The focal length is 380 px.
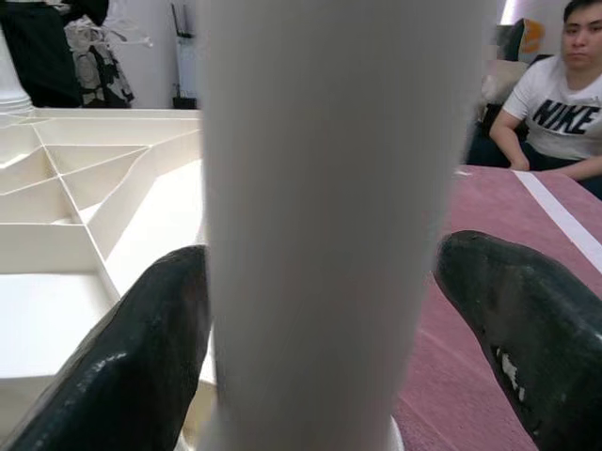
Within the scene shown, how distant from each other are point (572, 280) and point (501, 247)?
0.047ft

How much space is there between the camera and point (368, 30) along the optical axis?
4.5 centimetres

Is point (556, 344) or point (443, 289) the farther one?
point (443, 289)

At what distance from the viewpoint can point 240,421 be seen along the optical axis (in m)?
0.07

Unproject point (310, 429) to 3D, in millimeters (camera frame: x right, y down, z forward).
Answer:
(2, 37, 67)

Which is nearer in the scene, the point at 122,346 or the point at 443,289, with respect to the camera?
the point at 122,346

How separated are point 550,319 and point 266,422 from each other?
5.2 centimetres

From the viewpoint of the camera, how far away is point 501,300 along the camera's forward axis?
0.07 meters

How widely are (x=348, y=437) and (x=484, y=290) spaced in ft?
0.13

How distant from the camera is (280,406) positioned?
0.218 feet

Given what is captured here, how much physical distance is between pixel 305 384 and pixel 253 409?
0.045 feet

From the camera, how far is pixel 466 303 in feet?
0.28

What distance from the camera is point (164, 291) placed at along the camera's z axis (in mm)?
68

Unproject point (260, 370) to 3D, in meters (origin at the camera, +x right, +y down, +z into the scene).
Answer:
(-0.007, 0.026, 0.065)

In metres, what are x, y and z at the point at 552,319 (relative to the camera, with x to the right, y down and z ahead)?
(0.041, 0.016, 0.061)

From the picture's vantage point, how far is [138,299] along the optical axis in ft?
0.22

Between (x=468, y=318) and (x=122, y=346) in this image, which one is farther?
(x=468, y=318)

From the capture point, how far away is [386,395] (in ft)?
0.22

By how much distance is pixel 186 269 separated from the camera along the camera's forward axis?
75 mm

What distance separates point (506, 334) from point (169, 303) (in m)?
0.06
